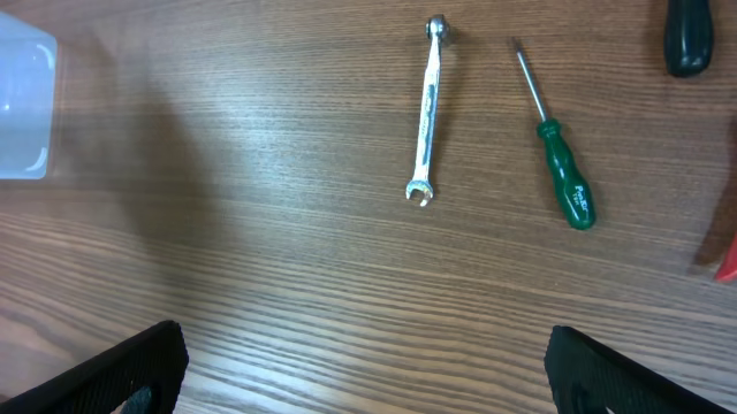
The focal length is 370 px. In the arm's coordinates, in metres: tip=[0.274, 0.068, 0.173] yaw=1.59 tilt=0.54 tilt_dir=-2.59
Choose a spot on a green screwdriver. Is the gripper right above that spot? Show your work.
Green screwdriver: at (574, 197)
Spot straight below the gripper: (440, 261)
Offset right in the image ≈ 0.084 m
Offset up in the image ≈ 0.045 m
Image right, in the arm's axes = (cos(yaw), sin(yaw)) = (cos(1.59), sin(1.59)) = (-0.019, 1.000)
Image up, in the arm's axes = (-sin(yaw), cos(yaw)) = (-1.000, -0.019)
Move = offset right × image right + offset up × image up = 0.084 × (-0.019, 1.000) + 0.045 × (-1.000, -0.019) = (-0.047, 0.083) m
New position = tip + move = (0.274, 0.068) + (-0.047, 0.083) = (0.227, 0.151) m
Length of the move = √((-0.047)² + 0.083²) = 0.095 m
Lined up (within 0.02 m)? 0.095 ≥ 0.02, so no
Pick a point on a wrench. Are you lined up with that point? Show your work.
Wrench: at (439, 29)
Spot straight below the gripper: (440, 261)
Offset right in the image ≈ 0.003 m
Offset up in the image ≈ 0.157 m
Image right, in the arm's axes = (cos(yaw), sin(yaw)) = (cos(1.59), sin(1.59)) = (-0.019, 1.000)
Image up, in the arm's axes = (-sin(yaw), cos(yaw)) = (-1.000, -0.019)
Move = offset right × image right + offset up × image up = 0.003 × (-0.019, 1.000) + 0.157 × (-1.000, -0.019) = (-0.157, 0.000) m
New position = tip + move = (0.274, 0.068) + (-0.157, 0.000) = (0.117, 0.068) m
Length of the move = √((-0.157)² + 0.000²) = 0.157 m
Lined up (within 0.02 m)? 0.157 ≥ 0.02, so no
